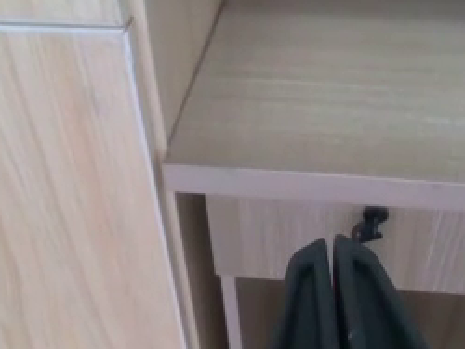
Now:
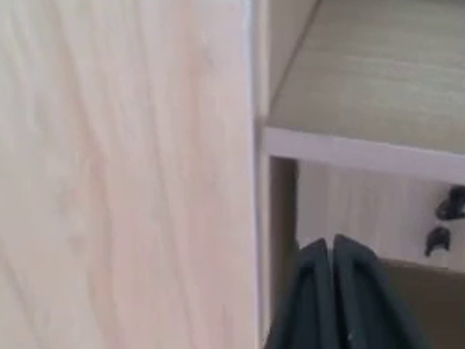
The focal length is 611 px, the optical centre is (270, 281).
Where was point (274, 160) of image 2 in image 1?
[180, 196]
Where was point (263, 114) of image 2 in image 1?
[161, 149]
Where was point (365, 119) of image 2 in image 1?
[269, 147]
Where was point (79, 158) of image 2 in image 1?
out of view
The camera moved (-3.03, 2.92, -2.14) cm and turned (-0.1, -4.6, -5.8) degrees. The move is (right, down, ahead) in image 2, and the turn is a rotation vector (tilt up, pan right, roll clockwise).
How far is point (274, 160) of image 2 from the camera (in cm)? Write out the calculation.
Same point in image 1: (180, 196)
Lens distortion: small
With the camera's turn undone = (180, 196) rotated by (0.1, 4.6, 5.8) degrees = (239, 189)
Shift in x = 239 − 274 = -35 px
Pixels from centre = 239 − 270 = -31 px
Depth = (focal length × move right − pixels from centre × move ahead) ÷ shift = (611 × (-3.03) − (-31) × (-2.14)) ÷ (-35) = (-1851.33 − 66.34) ÷ (-35) = -1917.67 ÷ (-35) = 54.8 cm
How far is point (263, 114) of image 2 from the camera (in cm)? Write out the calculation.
Same point in image 1: (161, 149)
Lens distortion: small
With the camera's turn undone = (161, 149) rotated by (0.1, 4.6, 5.8) degrees = (225, 141)
Shift in x = 225 − 263 = -38 px
Pixels from centre = 225 − 270 = -45 px
Depth = (focal length × move right − pixels from centre × move ahead) ÷ shift = (611 × (-3.03) − (-45) × (-2.14)) ÷ (-38) = (-1851.33 − 96.3) ÷ (-38) = -1947.63 ÷ (-38) = 51.3 cm
